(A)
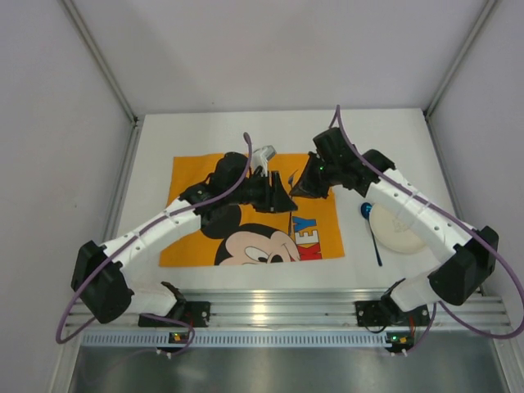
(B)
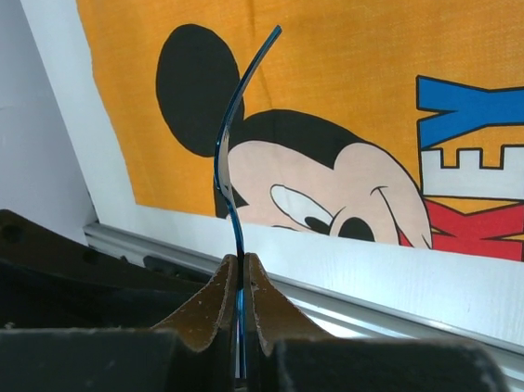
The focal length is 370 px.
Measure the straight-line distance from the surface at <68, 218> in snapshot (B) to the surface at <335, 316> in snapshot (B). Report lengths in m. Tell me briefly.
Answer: About 0.57 meters apart.
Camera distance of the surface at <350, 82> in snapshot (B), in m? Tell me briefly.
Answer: About 0.31 meters.
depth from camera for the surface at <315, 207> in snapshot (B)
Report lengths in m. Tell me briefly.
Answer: It's about 0.38 meters away.
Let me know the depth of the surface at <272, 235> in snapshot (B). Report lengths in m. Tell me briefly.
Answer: Close to 0.44 meters.
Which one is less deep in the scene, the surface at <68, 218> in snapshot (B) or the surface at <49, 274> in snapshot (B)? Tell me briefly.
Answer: the surface at <49, 274> in snapshot (B)
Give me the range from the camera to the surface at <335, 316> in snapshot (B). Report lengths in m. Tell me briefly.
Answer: Somewhere near 0.43 meters.
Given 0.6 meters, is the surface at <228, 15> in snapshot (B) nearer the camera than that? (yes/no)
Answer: Yes.
